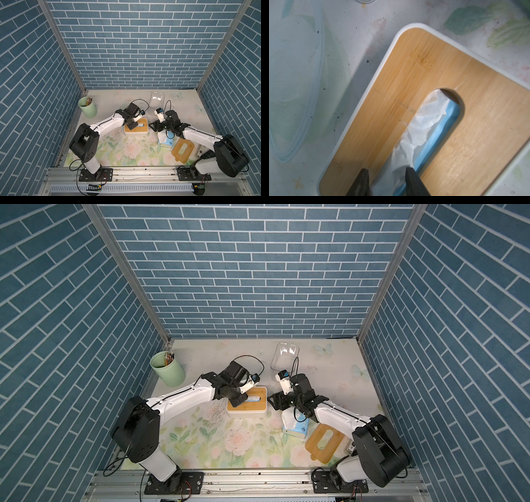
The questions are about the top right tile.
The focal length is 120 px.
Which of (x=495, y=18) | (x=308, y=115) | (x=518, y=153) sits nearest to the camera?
(x=518, y=153)

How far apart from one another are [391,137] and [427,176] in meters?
0.040

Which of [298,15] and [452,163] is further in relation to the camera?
[298,15]

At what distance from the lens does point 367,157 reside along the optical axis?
0.311 feet

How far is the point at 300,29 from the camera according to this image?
6.76 inches

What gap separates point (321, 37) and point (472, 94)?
209 millimetres

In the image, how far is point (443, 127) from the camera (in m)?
0.098

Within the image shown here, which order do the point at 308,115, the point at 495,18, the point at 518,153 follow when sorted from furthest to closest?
the point at 308,115, the point at 495,18, the point at 518,153

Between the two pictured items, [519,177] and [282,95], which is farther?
[282,95]

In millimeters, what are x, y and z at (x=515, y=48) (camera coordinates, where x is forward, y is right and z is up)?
(154, 133, 53)

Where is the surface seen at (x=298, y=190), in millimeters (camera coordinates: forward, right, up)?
(181, -181, -156)

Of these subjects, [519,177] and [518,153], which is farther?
[519,177]

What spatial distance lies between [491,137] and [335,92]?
7.40 inches

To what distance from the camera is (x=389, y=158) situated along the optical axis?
0.310ft

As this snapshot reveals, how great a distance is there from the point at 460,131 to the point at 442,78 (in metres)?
0.041

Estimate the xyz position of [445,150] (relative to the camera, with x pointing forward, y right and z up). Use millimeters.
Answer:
(93, 35, -39)

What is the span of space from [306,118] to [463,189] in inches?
8.81

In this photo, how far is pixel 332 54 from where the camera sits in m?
0.169

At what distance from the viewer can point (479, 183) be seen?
9.3cm

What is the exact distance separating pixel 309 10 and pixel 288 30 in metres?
0.048

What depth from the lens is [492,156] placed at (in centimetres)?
9.3

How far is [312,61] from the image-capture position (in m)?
0.172

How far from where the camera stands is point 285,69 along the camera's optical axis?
175 mm
